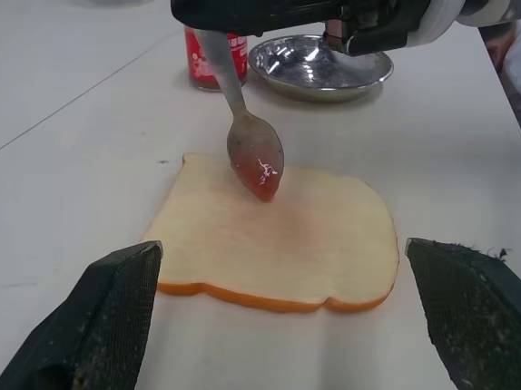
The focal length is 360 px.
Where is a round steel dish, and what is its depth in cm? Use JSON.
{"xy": [297, 63], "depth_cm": 38.1}
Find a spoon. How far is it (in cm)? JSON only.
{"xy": [254, 147], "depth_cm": 20.0}
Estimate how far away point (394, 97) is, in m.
0.345
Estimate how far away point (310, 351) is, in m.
0.160
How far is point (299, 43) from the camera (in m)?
0.391
